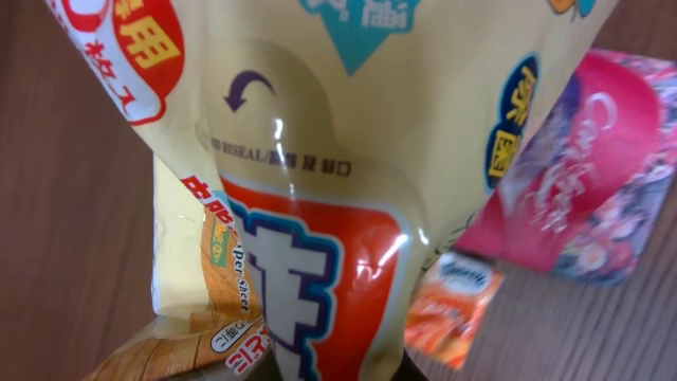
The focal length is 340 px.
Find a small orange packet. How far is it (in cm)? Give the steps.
Location: (450, 307)
Opposite edges: (427, 355), (472, 258)
Size in the image = sqrt((472 - 427)^2 + (355 - 258)^2) = 107 px
True size ≈ 7.5 cm
Depth = focal length * true size / size in the image = 340 * 7.5 / 107 = 23.8 cm
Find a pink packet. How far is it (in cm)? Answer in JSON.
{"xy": [592, 180], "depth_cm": 19.5}
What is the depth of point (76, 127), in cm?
31.3
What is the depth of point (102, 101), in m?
0.307
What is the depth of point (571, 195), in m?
0.197
